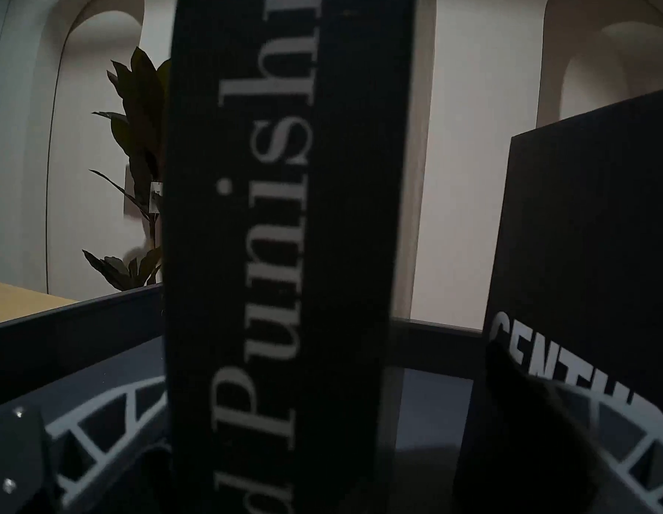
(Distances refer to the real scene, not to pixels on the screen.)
How far does the spot at (436,483) sit from the spot at (469,60)? Use a full sentence. The distance from the spot at (469,60) to the spot at (436,483) is 4.9 feet.
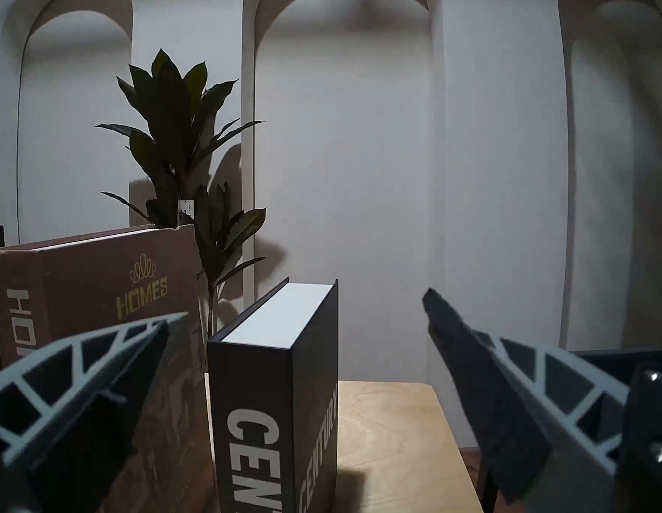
How far does the spot at (210,74) sit from the spot at (421,35)? Use a full sentence. The distance from the spot at (421,35) to the spot at (210,74) is 3.0 feet.
